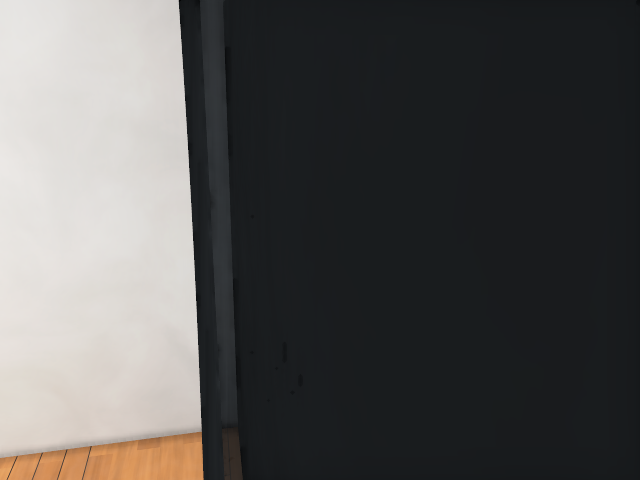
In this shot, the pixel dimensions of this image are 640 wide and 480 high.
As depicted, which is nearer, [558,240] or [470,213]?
[558,240]

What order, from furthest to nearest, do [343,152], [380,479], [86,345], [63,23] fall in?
[86,345], [63,23], [343,152], [380,479]

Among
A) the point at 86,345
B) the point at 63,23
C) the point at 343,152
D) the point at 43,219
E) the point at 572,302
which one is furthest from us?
the point at 86,345

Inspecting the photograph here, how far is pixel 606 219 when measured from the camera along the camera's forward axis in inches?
2.95

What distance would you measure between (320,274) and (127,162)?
1281 mm

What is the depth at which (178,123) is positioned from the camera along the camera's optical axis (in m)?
1.396

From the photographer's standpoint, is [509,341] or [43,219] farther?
[43,219]

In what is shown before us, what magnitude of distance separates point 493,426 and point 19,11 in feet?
4.877

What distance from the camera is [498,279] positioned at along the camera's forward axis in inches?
4.11

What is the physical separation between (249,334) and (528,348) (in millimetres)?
857

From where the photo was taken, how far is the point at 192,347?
1.688m

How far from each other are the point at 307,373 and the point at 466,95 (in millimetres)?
259

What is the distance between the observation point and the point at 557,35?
8.3 cm

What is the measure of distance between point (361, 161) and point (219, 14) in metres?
1.291

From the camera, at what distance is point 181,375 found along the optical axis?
1.721 metres

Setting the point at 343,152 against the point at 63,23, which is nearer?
the point at 343,152

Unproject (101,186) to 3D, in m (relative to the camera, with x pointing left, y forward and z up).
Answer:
(0.635, 1.416, 0.155)

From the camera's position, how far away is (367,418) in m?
0.203

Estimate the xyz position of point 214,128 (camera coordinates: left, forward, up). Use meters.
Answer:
(0.308, 1.423, 0.325)

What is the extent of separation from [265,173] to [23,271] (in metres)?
1.262

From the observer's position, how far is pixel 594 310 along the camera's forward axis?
0.257ft

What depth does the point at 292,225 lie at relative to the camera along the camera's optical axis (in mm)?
367

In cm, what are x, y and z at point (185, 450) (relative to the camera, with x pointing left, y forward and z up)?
(48.2, 174.9, -75.5)
